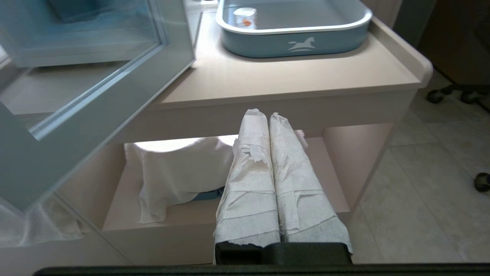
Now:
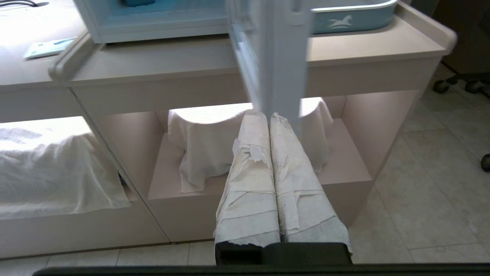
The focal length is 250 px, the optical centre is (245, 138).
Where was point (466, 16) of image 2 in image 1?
[462, 22]
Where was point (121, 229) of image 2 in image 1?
[80, 258]
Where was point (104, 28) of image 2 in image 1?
[27, 50]
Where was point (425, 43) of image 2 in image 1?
[400, 73]
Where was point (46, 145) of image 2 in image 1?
out of view
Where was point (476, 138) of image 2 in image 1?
[469, 154]
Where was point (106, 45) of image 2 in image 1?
[36, 69]
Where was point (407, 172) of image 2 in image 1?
[395, 191]
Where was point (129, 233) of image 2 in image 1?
[90, 261]
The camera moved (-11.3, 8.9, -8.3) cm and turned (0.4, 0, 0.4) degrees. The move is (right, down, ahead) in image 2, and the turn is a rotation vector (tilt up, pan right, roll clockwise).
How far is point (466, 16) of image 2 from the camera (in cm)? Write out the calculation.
Match in image 1: (462, 22)
Lens distortion: small
With the camera's turn undone = (462, 22) rotated by (-0.4, 0, -0.4) degrees = (460, 23)
Parallax in y = 23 − 16 = 7 px, too small to triangulate
Depth by eye ≈ 180.2 cm
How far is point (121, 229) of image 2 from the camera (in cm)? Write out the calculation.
Match in image 1: (80, 258)
Lens distortion: small
With the camera's turn undone = (80, 258) rotated by (-0.4, 0, -0.4) degrees = (80, 261)
Parallax in x = 80 − 121 = -41 px
Pixels from centre = 80 − 245 = -165 px
Depth = (focal length × move right − pixels from centre × move ahead) / parallax = (250 × (-11.3) − (-165) × (-8.3)) / (-41) = (-2825 − 1369.5) / (-41) = -4194.5 / (-41) = 102.3 cm
